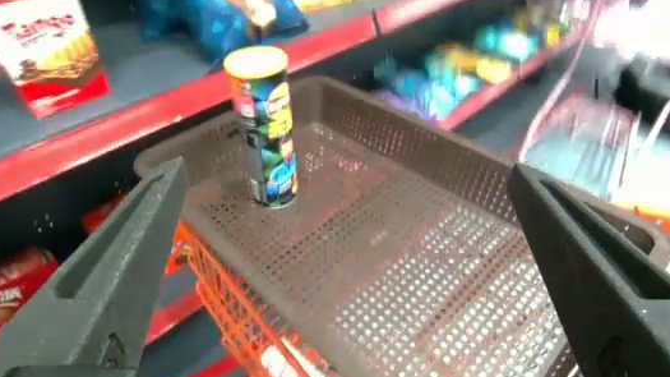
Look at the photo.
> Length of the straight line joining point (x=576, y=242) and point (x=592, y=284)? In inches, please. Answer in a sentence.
The actual distance between point (x=576, y=242) and point (x=592, y=284) is close to 0.4 in.
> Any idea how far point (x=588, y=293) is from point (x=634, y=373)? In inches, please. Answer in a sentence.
From point (x=588, y=293) to point (x=634, y=373) it is 0.7 in.
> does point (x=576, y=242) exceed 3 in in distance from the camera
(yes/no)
yes
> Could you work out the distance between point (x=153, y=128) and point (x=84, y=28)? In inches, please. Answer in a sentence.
The straight-line distance between point (x=153, y=128) and point (x=84, y=28) is 5.5 in.
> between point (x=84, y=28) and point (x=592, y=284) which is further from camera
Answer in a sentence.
Between point (x=84, y=28) and point (x=592, y=284), the greater distance from the camera belongs to point (x=84, y=28).
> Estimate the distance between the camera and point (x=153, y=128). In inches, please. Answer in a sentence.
From the look of it, point (x=153, y=128) is 21.9 in from the camera.
